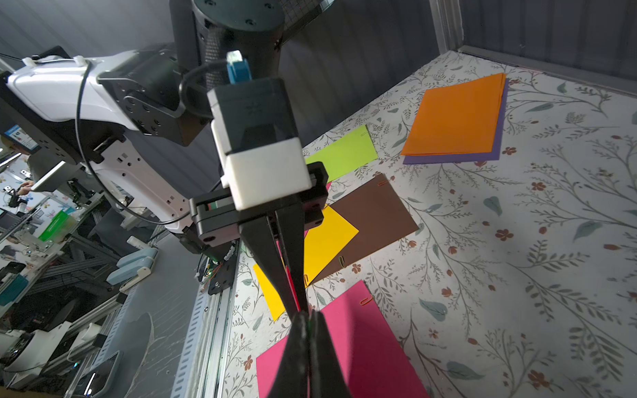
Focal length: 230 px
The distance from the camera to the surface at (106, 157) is 354 mm.
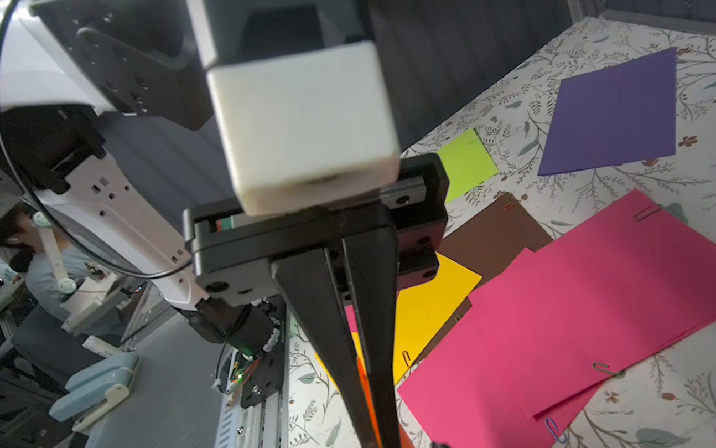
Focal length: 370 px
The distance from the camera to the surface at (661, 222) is 325 mm.
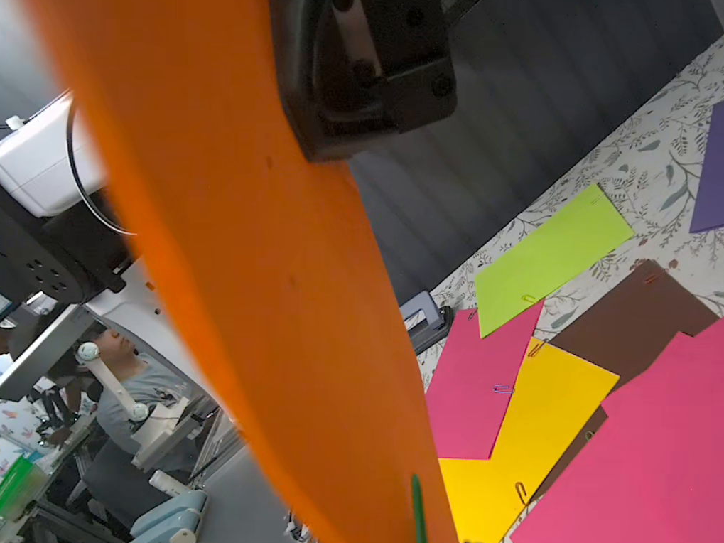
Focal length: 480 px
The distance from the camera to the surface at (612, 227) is 521 mm.
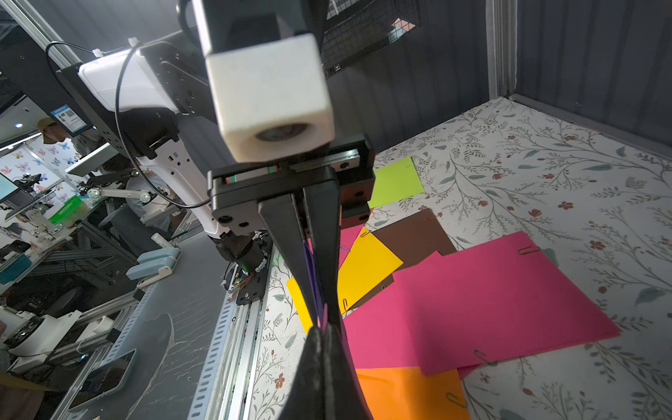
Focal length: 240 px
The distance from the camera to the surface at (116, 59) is 278 mm.
